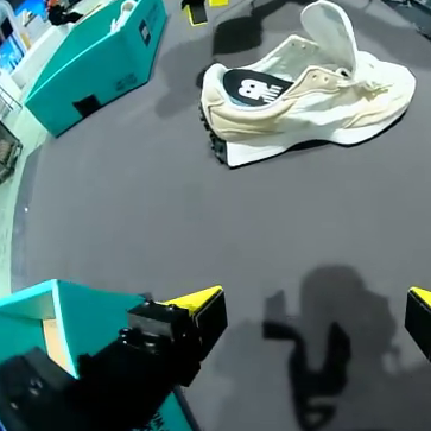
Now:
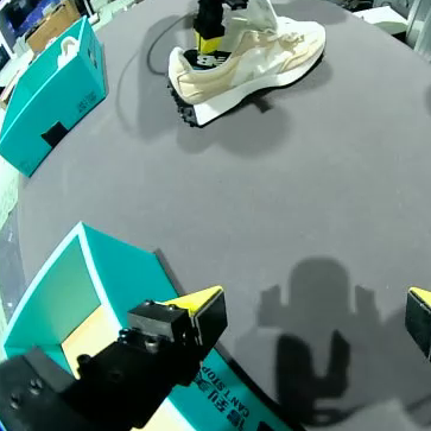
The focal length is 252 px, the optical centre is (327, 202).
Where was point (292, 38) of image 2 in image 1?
[372, 88]
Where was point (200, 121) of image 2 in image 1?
[230, 162]
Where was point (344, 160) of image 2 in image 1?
[385, 273]
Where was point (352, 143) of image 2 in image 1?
[402, 251]
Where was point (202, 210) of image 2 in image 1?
[204, 276]
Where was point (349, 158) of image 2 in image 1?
[392, 271]
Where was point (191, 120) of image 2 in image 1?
[221, 157]
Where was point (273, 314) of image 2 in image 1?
[248, 406]
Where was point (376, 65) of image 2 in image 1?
out of view
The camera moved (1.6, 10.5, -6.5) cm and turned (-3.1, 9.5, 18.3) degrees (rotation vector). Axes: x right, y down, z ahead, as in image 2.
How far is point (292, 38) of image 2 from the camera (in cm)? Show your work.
Match in image 1: (372, 88)
Lens distortion: too large to triangulate
Depth ≈ 33.1 cm
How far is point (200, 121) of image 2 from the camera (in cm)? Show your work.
Match in image 1: (230, 162)
Lens distortion: too large to triangulate
Depth ≈ 33.1 cm
